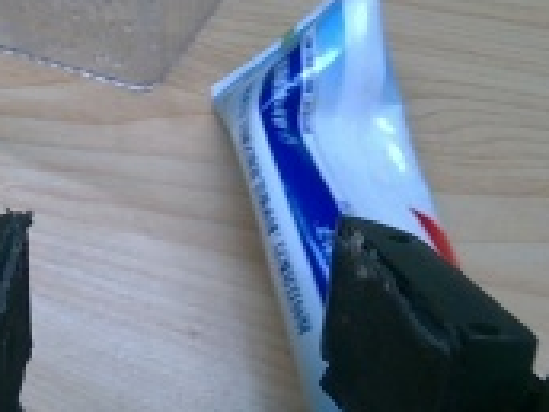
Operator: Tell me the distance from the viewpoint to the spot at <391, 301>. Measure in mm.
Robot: 88 mm.
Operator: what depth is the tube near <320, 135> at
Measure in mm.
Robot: 176 mm.
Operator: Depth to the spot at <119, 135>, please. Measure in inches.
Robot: 8.2 in.
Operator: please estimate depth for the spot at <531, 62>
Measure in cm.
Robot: 24.3 cm.
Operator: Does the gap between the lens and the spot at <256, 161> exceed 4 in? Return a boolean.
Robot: True
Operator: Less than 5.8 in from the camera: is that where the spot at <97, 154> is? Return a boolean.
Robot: False
